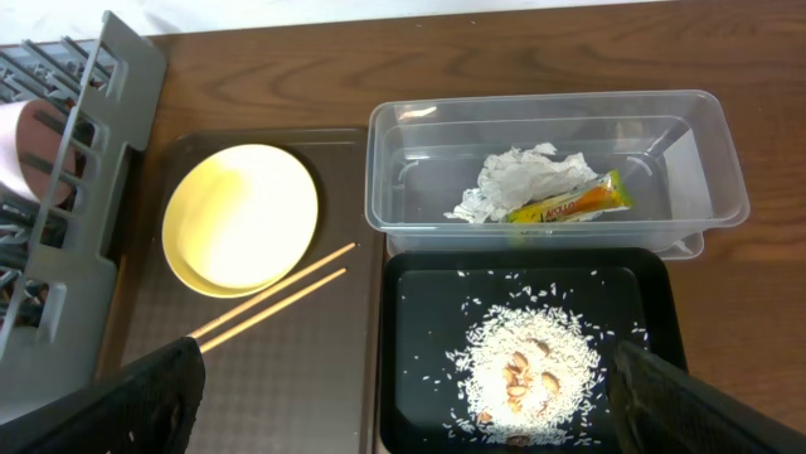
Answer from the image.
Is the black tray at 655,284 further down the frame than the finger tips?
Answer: no
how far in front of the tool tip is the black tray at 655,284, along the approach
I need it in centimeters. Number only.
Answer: 26.1
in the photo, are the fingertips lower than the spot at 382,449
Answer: no
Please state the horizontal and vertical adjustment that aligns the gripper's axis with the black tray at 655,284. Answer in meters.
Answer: 0.244 to the right and 0.142 down
